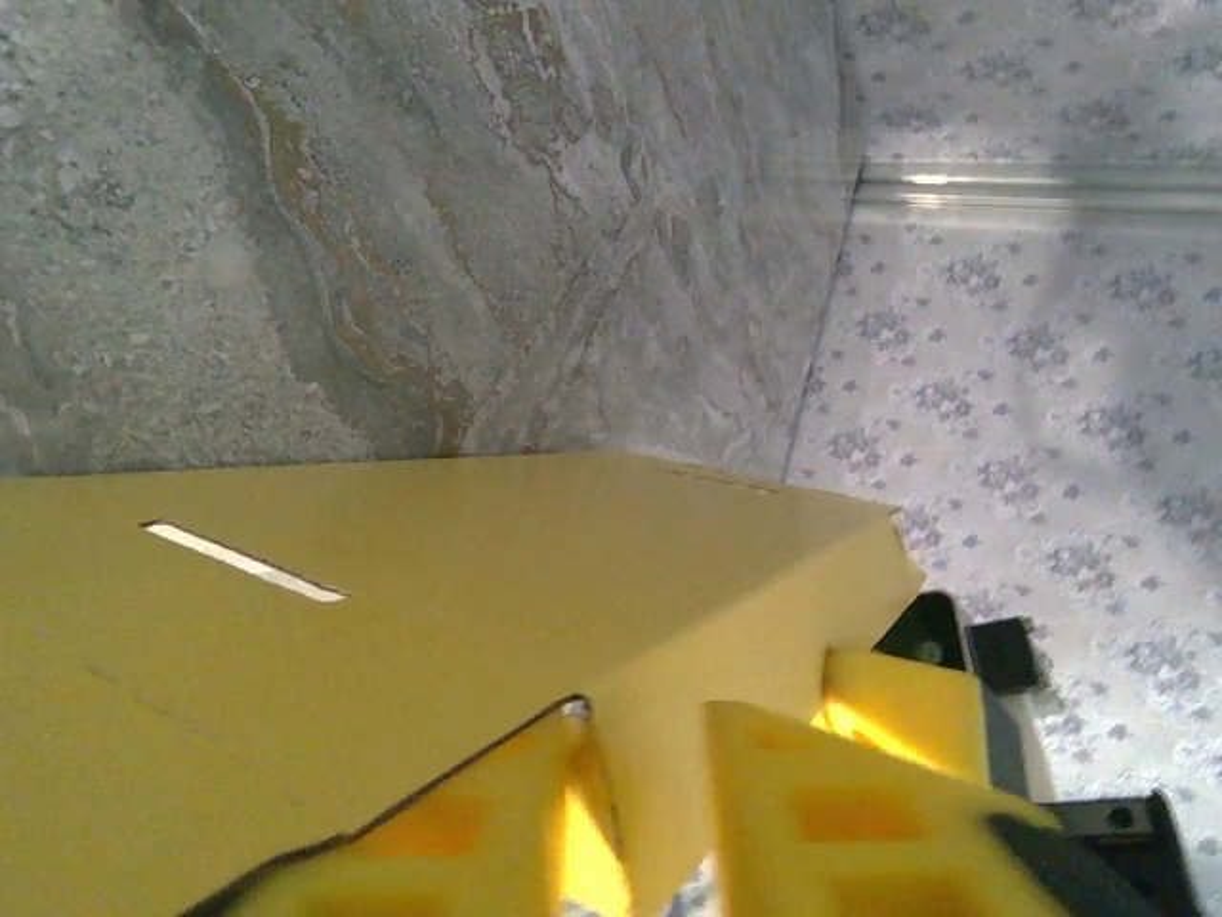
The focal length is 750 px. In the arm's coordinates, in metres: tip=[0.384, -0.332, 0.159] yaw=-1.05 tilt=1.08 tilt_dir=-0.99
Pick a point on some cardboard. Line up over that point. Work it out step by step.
Cardboard: pixel (205, 721)
Where the gripper would land: (612, 734)
Error right in the picture ≈ -0.032 m
Error up in the picture ≈ 0.015 m
Picture right, in the arm's axes = (cos(yaw), sin(yaw)) = (cos(-1.05), sin(-1.05)) = (0.498, -0.867)
Picture up, in the arm's axes = (-sin(yaw), cos(yaw)) = (0.867, 0.498)
Move = error right * picture right + error up * picture up = -0.032 * (0.498, -0.867) + 0.015 * (0.867, 0.498) = (-0.003, 0.035) m
Target = tip + move = (0.384, -0.332) + (-0.003, 0.035) = (0.381, -0.297) m
Length of the move = sqrt((-0.003)^2 + 0.035^2) = 0.035 m
Lined up to begin with (within 0.02 m)? 0.035 >= 0.02, so no
